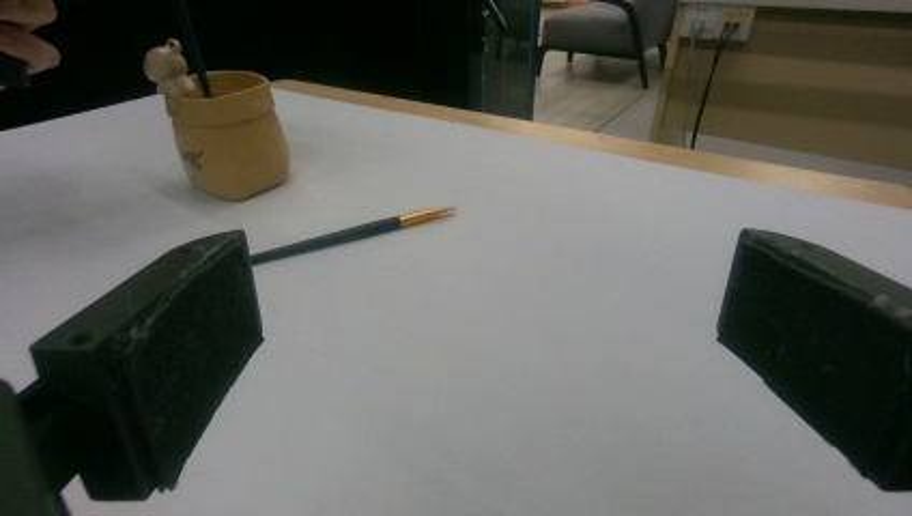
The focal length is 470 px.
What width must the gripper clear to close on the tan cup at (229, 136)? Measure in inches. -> I'd say 2.9 inches.
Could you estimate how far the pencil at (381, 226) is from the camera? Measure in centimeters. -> That's 30.5 centimeters.
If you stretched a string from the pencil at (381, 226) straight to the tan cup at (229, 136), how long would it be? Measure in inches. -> Roughly 5.1 inches.
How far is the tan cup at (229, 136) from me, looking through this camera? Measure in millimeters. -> Its depth is about 324 millimeters.
